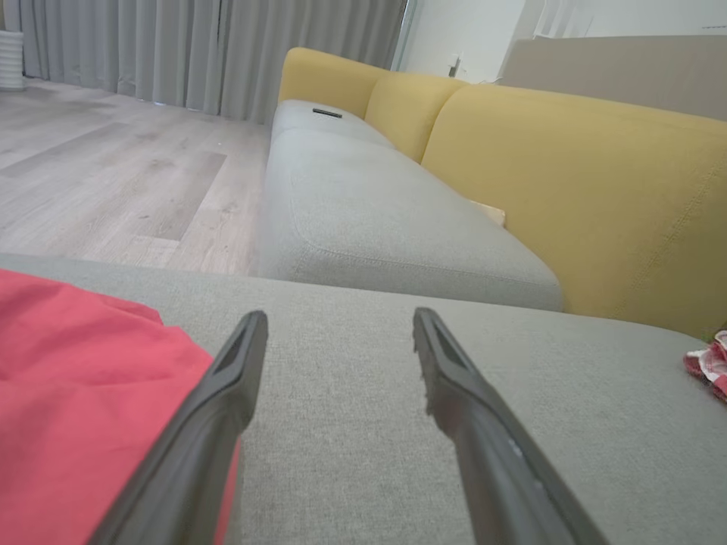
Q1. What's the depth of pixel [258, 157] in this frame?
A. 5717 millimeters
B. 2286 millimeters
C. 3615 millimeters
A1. B. 2286 millimeters

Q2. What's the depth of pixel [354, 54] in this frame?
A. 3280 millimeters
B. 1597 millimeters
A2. A. 3280 millimeters

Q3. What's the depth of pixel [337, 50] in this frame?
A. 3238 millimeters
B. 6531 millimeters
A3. A. 3238 millimeters

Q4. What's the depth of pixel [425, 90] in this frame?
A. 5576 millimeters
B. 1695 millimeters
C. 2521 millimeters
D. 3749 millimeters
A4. B. 1695 millimeters

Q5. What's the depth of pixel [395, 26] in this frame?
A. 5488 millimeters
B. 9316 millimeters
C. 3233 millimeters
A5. C. 3233 millimeters

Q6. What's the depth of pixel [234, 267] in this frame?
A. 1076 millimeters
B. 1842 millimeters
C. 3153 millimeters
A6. A. 1076 millimeters

